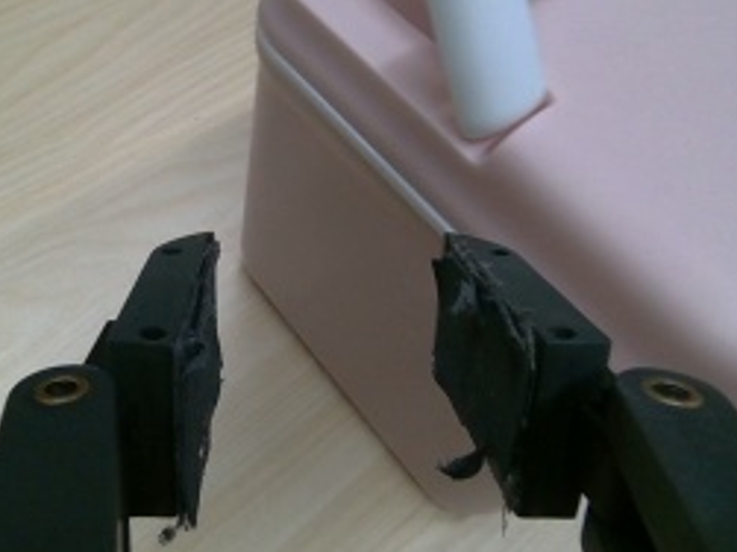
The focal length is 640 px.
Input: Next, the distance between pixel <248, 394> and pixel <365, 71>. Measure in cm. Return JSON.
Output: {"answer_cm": 14.7}
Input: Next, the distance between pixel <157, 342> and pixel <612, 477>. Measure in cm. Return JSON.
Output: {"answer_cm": 5.2}
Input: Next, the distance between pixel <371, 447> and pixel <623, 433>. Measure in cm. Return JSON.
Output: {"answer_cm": 18.9}
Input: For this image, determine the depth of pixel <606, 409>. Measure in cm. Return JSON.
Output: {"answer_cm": 7.6}
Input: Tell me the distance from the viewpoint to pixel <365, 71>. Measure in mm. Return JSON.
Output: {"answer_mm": 145}
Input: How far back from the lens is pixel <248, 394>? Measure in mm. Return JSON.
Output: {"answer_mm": 249}
